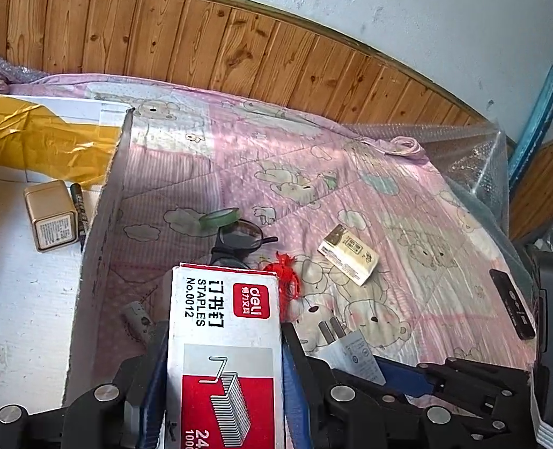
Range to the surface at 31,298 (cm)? 23.0 cm.
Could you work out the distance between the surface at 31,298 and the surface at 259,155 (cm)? 42.0 cm.
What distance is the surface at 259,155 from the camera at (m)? 0.557 m.
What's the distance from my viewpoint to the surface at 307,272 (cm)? 39.5 cm.
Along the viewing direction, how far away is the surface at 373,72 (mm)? 703 mm.
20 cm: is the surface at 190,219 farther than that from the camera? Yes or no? Yes.
